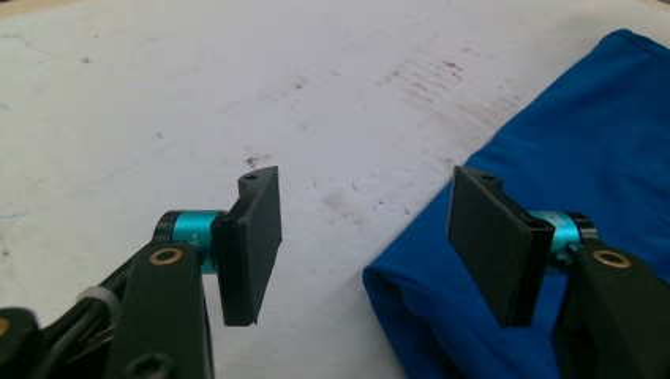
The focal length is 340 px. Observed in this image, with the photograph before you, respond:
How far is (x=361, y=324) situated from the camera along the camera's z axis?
0.141 m

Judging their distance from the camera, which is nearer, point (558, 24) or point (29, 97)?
point (29, 97)

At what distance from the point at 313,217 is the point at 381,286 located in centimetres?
5.1

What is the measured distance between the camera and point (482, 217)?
0.292 feet

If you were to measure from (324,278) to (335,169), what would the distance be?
2.58 inches

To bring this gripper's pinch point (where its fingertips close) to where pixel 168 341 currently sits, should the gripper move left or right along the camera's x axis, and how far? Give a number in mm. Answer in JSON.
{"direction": "left", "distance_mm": 34}

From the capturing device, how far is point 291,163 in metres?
0.193

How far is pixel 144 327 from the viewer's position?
52 mm

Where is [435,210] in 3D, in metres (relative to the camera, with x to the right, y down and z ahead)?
(0.051, 0.011, 0.174)

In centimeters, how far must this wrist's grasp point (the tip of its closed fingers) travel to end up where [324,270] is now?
5.7

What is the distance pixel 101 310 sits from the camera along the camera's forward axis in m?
0.067

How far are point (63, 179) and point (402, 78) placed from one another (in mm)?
220

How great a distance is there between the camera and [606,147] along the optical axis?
213 millimetres

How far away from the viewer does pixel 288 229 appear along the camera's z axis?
0.166 metres

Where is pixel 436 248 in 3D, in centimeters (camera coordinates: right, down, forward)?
(4.6, 2.7, 15.6)

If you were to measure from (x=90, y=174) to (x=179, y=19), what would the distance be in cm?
17.3

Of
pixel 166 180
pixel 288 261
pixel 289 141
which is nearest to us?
pixel 288 261

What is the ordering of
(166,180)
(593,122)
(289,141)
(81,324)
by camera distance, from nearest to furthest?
(81,324), (166,180), (289,141), (593,122)

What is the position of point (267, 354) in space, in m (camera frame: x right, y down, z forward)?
(-0.026, 0.063, 0.131)

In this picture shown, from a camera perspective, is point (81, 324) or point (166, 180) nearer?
point (81, 324)

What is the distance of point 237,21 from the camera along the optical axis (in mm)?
291

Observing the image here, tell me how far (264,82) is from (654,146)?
257mm

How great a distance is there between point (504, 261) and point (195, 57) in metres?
0.252

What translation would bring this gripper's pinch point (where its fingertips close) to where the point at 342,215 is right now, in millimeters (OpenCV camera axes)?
(-6, 11, 62)

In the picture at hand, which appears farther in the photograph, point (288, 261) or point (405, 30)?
point (405, 30)

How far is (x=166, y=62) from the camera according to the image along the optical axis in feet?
0.807

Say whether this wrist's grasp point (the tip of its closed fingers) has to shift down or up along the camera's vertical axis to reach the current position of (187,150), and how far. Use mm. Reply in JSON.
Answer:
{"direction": "up", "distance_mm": 24}
